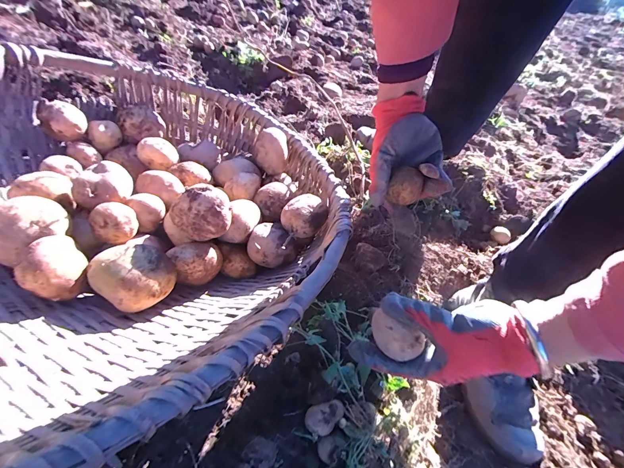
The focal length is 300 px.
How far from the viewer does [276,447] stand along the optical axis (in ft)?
1.000

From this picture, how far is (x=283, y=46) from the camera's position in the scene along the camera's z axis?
4.153ft

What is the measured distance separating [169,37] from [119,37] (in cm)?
15.2

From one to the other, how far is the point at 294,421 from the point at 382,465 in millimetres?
96

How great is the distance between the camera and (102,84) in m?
0.670

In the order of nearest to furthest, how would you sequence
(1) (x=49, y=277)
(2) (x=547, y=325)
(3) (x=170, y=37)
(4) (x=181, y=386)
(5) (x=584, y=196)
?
(4) (x=181, y=386), (2) (x=547, y=325), (1) (x=49, y=277), (5) (x=584, y=196), (3) (x=170, y=37)

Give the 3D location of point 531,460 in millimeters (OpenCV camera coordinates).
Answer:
(233, 241, 321)

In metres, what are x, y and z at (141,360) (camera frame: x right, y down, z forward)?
(-0.129, 0.096, 0.230)

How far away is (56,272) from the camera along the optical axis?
10.60 inches

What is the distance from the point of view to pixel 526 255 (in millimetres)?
359

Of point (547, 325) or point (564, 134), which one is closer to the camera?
point (547, 325)

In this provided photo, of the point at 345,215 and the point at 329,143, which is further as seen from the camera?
the point at 329,143

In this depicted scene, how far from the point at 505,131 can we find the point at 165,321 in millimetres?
1209

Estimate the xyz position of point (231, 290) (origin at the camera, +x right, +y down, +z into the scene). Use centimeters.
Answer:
(-9.7, 6.8, 36.6)

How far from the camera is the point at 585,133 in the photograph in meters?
1.193

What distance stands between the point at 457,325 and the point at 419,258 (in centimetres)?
25.1

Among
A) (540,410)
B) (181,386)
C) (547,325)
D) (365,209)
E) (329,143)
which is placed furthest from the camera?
(329,143)

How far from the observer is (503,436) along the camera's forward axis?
32.6 centimetres

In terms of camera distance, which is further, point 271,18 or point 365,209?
point 271,18

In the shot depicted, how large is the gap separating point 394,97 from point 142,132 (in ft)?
1.201

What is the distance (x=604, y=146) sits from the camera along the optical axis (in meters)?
1.101

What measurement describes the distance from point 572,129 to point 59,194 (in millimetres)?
1618

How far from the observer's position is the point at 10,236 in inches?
10.92
